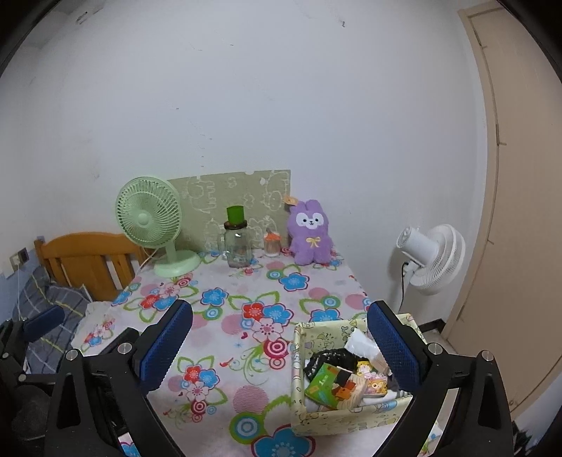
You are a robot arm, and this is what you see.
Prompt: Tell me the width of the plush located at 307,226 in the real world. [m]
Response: 0.123

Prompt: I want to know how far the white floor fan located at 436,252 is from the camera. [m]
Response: 0.640

